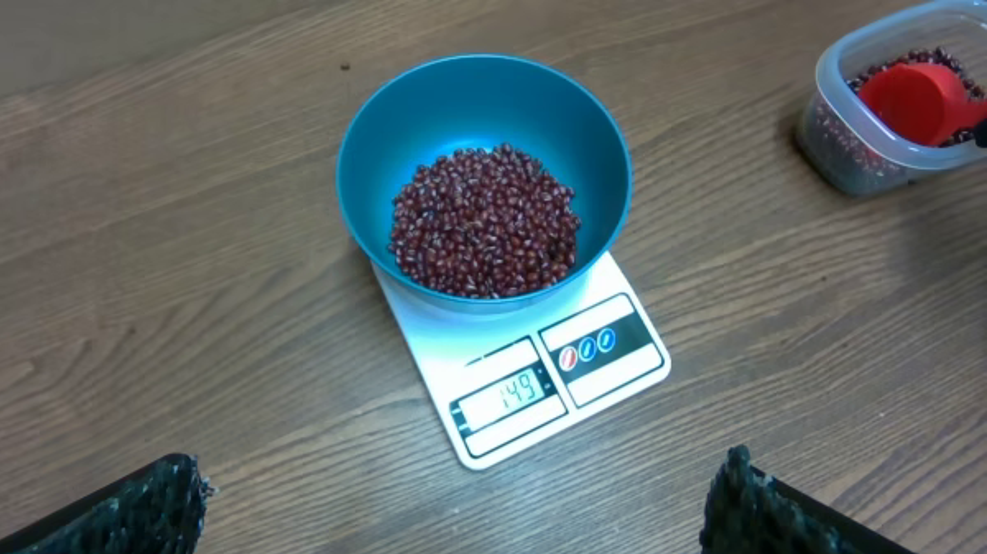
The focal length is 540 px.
Input: Would the white scale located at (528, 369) remain out ahead of the end effector after it moves 0.4 m forward? Yes or no?
Output: No.
Input: how much distance between gripper fingers and the red scoop
Round it.
Output: 0.45 m.
Input: Sideways adjustment for the white scale? Round it.
Output: Right 0.04 m.
Input: What is the projected distance from the fingertips to the blue bowl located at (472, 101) along the approach direction? Round it.
Output: 0.31 m.
